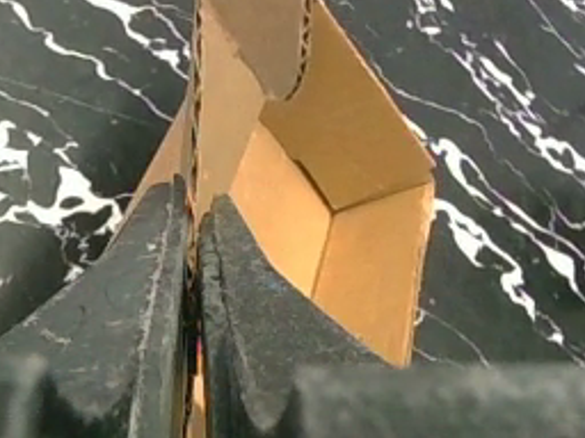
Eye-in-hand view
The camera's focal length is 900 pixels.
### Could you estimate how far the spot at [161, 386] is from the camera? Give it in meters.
0.078 m

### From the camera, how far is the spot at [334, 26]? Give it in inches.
13.2 in

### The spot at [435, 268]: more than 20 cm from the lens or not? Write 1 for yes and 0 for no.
1

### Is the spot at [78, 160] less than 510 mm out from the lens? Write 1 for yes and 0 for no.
1

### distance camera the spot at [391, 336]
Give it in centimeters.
31.5 cm

